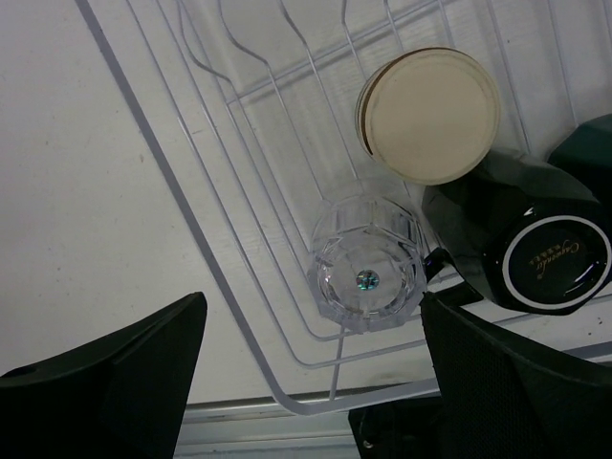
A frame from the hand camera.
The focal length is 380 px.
To slide the black mug away from the centre of the photo, which side of it should I push, right or left?
a. left
b. right
a
Would 'it's to the right of the cream cup @ (428, 115)' be a correct hint for locating the dark teal cup @ (588, 142) in this photo?
a. no
b. yes
b
Is pulling the black mug to the left in the photo a way to move it away from the cream cup @ (428, 115)?
a. no
b. yes
a
